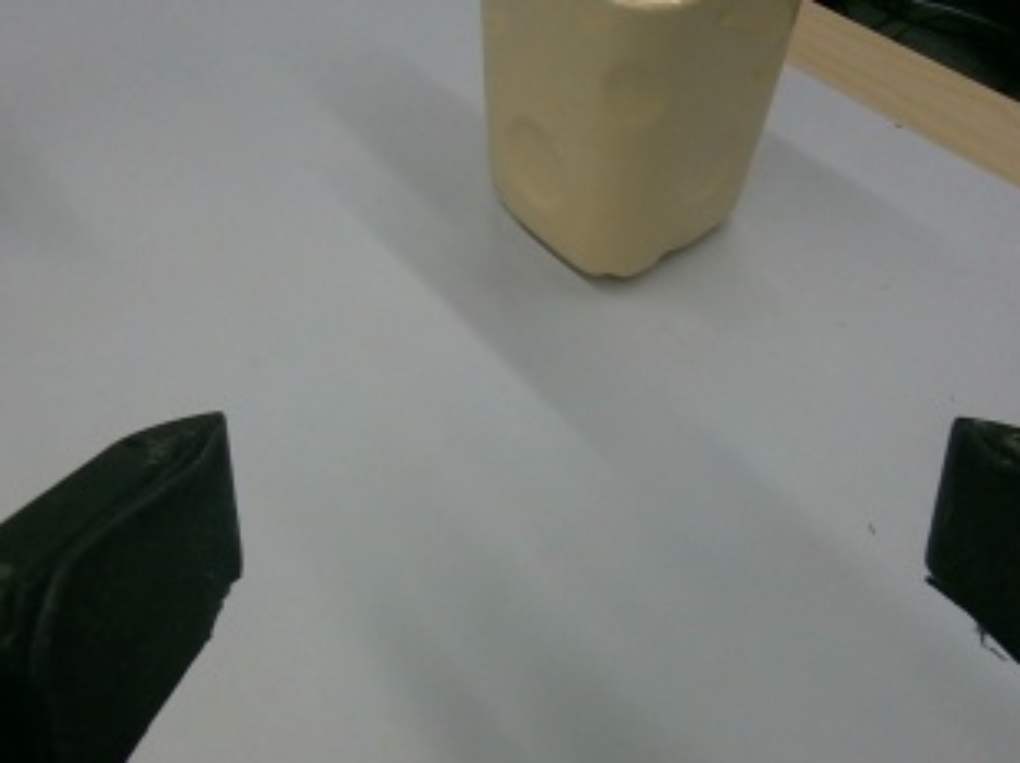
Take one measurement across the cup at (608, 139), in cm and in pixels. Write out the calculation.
Physical size ≈ 9.6 cm
Edges: (488, 139), (758, 139)
Size in the image = 758 - 488 = 270 px
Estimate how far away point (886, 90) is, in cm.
38.2
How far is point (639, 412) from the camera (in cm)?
24.3
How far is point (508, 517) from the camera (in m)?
0.222
